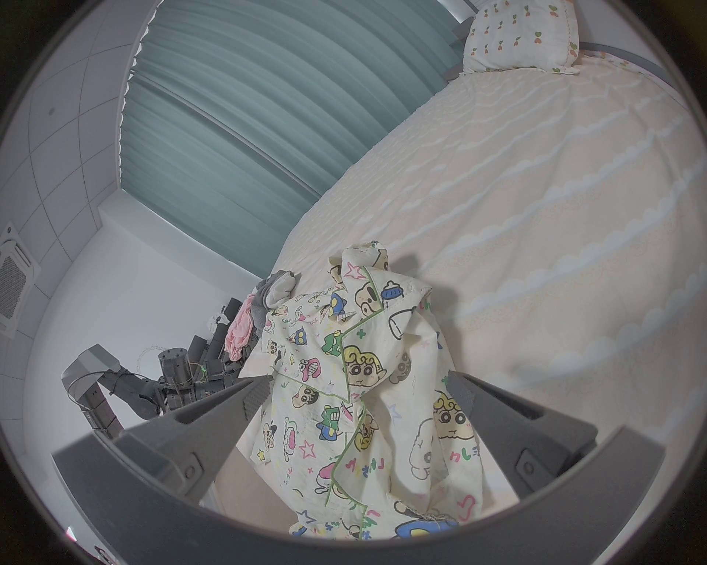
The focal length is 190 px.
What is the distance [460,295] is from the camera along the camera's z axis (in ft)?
0.603

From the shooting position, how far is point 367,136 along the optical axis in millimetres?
1159

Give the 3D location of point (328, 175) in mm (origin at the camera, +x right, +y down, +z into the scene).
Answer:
(-200, -878, 1429)

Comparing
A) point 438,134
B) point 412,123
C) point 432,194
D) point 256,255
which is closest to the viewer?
point 432,194

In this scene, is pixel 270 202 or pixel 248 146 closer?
pixel 248 146

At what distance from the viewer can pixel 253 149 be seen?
1.249m

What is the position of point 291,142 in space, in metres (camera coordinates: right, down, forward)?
(-0.474, -1.078, 1.220)

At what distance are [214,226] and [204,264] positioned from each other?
56.1cm

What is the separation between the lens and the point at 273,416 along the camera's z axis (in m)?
0.275

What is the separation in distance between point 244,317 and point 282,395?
0.546 meters

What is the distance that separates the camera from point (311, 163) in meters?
1.355

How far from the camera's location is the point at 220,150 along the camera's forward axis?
1.238 meters

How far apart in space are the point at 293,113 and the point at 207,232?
1.777 m

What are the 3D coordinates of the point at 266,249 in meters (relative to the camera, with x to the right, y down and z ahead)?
(-1.057, -0.405, 2.183)

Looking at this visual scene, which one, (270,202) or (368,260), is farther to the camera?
(270,202)

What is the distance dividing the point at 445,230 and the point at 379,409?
234 millimetres

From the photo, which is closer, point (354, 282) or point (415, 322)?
point (415, 322)

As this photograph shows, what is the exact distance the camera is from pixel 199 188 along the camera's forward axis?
151.7cm

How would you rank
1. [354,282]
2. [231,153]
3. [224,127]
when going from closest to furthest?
[354,282], [224,127], [231,153]

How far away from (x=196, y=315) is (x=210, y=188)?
1.610 metres

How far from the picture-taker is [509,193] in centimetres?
17.8

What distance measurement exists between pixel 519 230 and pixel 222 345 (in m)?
2.613

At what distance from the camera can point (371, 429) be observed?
6.06 inches
